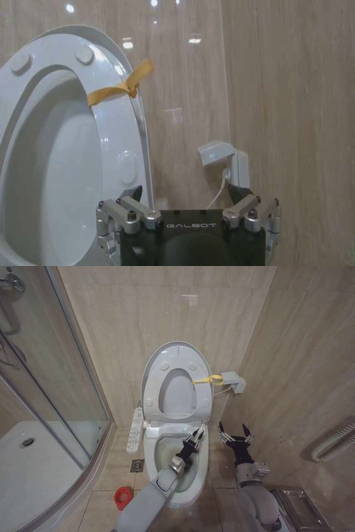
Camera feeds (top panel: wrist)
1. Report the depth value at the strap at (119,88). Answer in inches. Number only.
14.0
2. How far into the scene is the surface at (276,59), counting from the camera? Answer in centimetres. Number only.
41.1
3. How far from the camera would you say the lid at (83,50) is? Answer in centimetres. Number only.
37.7
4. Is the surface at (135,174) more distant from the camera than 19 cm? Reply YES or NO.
YES.
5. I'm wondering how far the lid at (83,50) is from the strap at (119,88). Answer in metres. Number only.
0.110
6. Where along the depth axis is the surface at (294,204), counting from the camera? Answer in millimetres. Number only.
379
